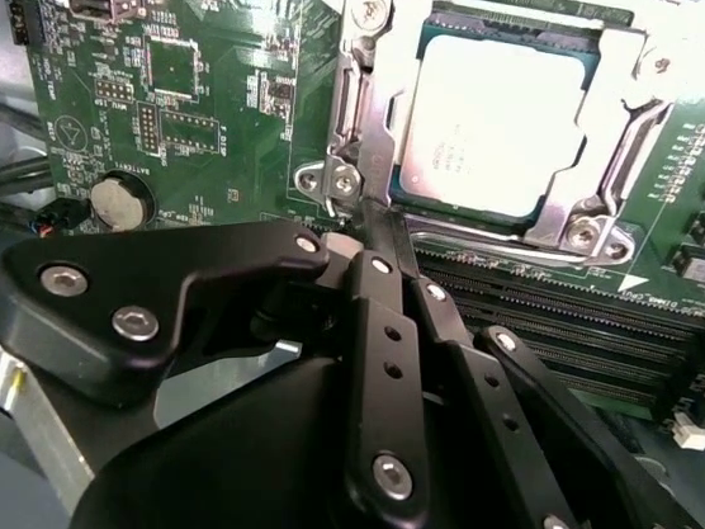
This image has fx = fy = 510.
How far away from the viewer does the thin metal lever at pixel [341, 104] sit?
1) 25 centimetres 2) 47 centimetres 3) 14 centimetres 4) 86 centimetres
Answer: 3)
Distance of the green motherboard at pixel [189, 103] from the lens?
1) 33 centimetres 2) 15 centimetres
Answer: 2)
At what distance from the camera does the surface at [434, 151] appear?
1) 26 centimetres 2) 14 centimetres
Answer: 2)
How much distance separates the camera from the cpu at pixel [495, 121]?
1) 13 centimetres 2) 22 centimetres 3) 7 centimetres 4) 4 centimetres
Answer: 1)
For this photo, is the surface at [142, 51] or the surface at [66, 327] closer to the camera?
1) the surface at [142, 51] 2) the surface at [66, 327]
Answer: 2)
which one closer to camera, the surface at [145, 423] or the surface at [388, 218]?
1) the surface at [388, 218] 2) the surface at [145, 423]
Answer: 2)
